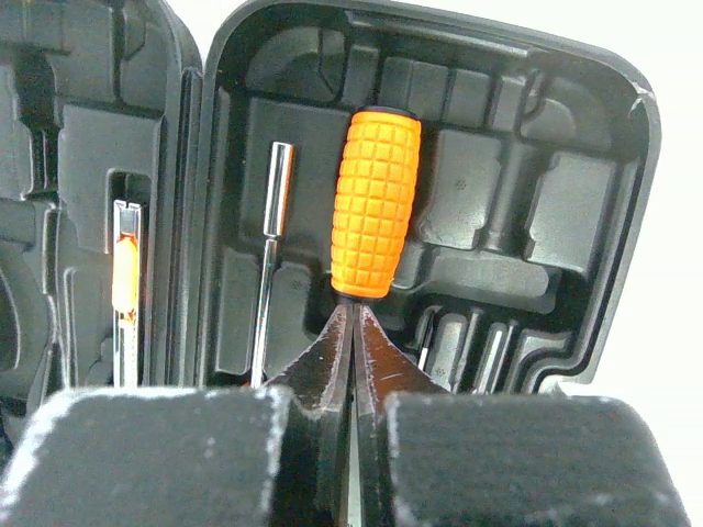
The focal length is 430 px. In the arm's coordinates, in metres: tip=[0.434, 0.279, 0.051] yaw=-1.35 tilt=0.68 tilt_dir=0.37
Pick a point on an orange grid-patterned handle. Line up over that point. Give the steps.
Orange grid-patterned handle: pixel (376, 203)
Spot straight below the gripper: (366, 302)
Error right in the image ≈ 0.004 m
Error up in the image ≈ 0.036 m
Image right, in the arm's axes = (cos(yaw), sin(yaw)) = (cos(-1.35), sin(-1.35)) = (0.219, -0.976)
Image up, in the arm's axes = (-sin(yaw), cos(yaw)) = (0.976, 0.219)
Move = error right · image right + error up · image up = 0.004 · (0.219, -0.976) + 0.036 · (0.976, 0.219) = (0.036, 0.004) m
Goal = tip + move = (0.434, 0.279) + (0.036, 0.004) = (0.470, 0.283) m
Length of the move = √(0.036² + 0.004²) = 0.036 m
Lined up already (within 0.02 m)? 0.036 ≥ 0.02, so no
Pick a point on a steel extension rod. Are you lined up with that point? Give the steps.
Steel extension rod: pixel (271, 264)
Spot straight below the gripper: (366, 302)
Error right in the image ≈ -0.041 m
Error up in the image ≈ 0.010 m
Image right, in the arm's axes = (cos(yaw), sin(yaw)) = (cos(-1.35), sin(-1.35)) = (0.219, -0.976)
Image up, in the arm's axes = (-sin(yaw), cos(yaw)) = (0.976, 0.219)
Move = error right · image right + error up · image up = -0.041 · (0.219, -0.976) + 0.010 · (0.976, 0.219) = (0.001, 0.042) m
Goal = tip + move = (0.434, 0.279) + (0.001, 0.042) = (0.435, 0.321) m
Length of the move = √(0.001² + 0.042²) = 0.042 m
Lined up (within 0.02 m)? 0.042 ≥ 0.02, so no
